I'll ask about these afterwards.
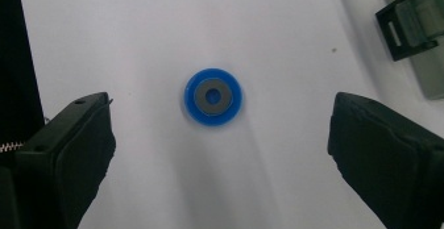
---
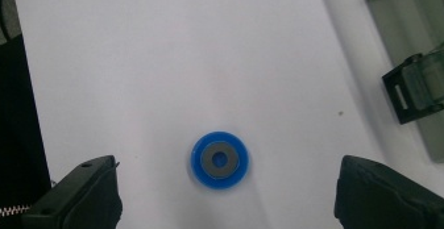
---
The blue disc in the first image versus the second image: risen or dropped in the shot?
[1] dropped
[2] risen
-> [2] risen
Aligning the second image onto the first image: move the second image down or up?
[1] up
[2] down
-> [1] up
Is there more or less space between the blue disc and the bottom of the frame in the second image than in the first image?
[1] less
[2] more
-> [1] less
